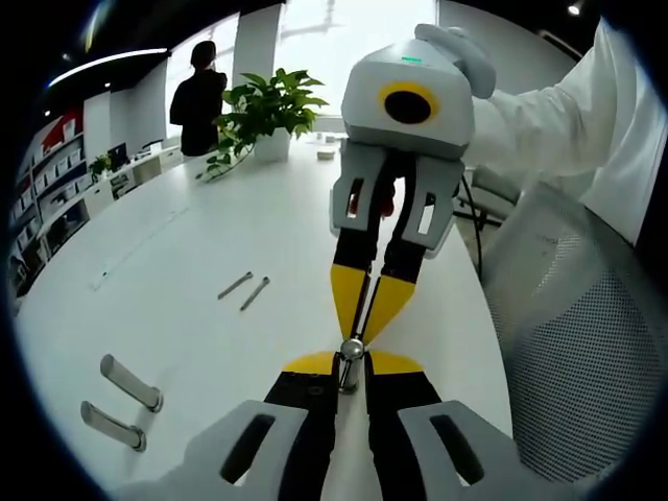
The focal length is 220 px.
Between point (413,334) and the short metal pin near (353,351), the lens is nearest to the short metal pin near (353,351).
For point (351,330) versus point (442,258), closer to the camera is point (351,330).
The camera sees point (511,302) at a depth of 214 millimeters.
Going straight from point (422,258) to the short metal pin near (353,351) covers 65 millimeters.
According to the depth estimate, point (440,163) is 122 millimeters from the camera.
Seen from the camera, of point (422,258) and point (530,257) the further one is point (530,257).
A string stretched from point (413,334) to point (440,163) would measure 153 millimeters.
